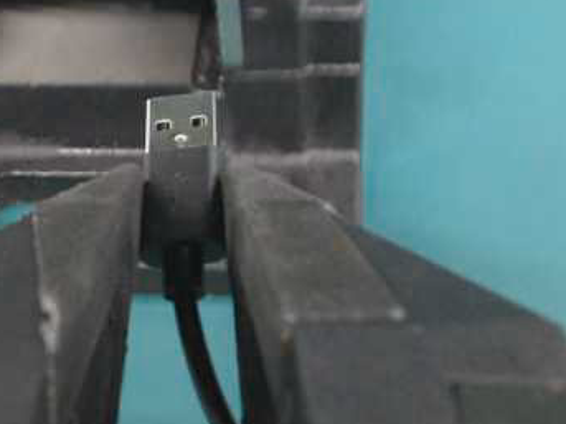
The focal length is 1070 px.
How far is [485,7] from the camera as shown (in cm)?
27.1

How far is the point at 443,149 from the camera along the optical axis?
242 mm

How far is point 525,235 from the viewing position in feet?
0.730

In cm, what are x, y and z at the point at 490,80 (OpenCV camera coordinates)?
(4.8, -3.1, 25.4)

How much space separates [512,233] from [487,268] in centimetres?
1.0

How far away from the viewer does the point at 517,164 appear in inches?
9.28

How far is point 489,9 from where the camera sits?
27.1 centimetres

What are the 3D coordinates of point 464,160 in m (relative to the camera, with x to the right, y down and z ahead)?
(0.039, -0.011, 0.238)

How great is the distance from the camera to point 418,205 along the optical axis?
0.761 feet

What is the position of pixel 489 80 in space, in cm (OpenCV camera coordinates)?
(4.8, -3.1, 25.4)

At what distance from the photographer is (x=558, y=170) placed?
0.233 meters

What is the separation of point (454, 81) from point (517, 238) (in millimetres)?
49

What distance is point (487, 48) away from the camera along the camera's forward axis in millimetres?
262

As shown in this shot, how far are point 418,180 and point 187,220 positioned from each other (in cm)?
8.9

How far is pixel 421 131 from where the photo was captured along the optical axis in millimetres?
247
